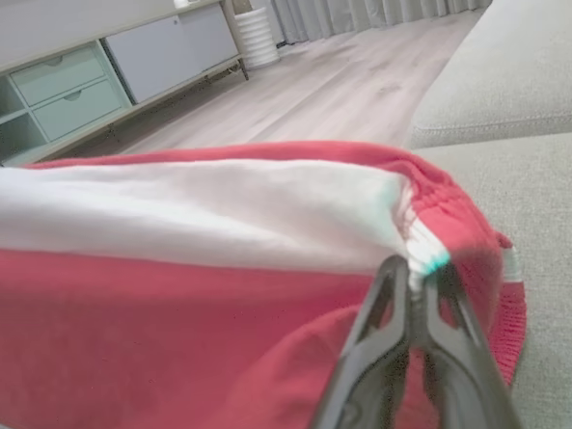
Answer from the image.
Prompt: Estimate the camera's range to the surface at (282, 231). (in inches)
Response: Approx. 4.7 inches.

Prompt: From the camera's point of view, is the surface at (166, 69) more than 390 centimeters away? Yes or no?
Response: No.

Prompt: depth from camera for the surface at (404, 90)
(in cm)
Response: Approx. 201.4 centimeters.

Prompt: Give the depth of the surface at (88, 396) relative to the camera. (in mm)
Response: Approx. 168 millimeters.

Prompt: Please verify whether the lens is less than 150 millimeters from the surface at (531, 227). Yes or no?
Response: No.

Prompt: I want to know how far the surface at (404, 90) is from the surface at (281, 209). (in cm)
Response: Approx. 203.6 centimeters.

